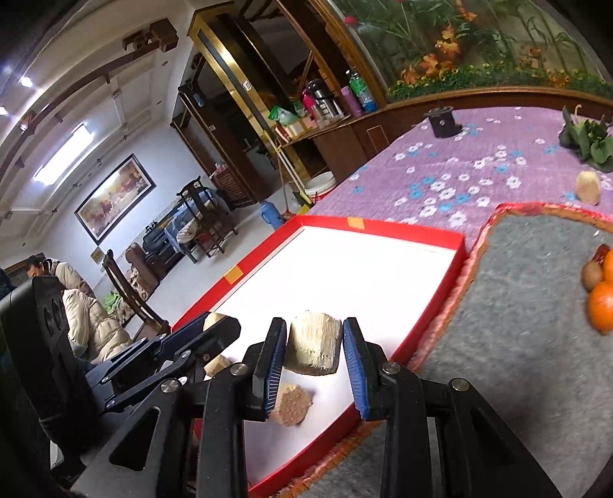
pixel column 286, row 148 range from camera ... 2.00 m
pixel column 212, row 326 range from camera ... 0.15 m
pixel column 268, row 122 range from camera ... 1.87 m
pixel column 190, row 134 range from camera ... 3.98 m
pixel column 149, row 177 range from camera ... 3.92 m
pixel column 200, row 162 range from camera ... 4.39 m
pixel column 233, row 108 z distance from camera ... 3.88 m
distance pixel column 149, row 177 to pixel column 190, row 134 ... 1.27 m
